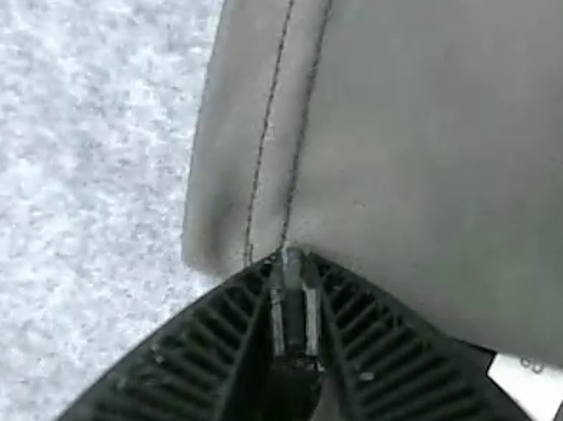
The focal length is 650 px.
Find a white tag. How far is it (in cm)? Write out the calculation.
Pixel: (539, 387)
Edge pixels: (492, 364), (562, 403)
Span in the image = √((562 - 492)² + (403 - 364)²) = 80 px
Physical span ≈ 1.6 cm
Depth = focal length · physical span / span in the image = 650 · 1.6 / 80 = 13.0 cm
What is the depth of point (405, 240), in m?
0.122
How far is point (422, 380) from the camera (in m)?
0.091
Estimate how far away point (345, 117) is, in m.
0.119
